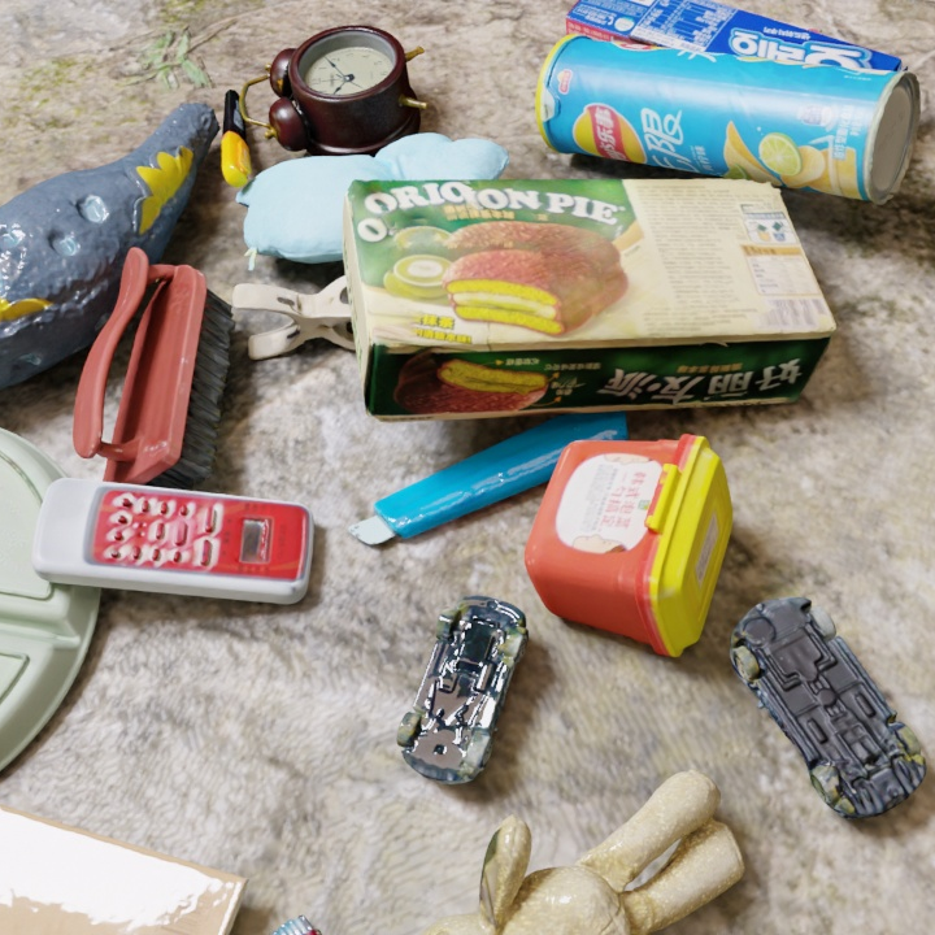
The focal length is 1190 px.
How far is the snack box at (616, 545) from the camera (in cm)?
56.6
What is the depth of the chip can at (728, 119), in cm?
68.5
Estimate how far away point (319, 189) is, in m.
0.70
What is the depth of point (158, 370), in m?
0.62
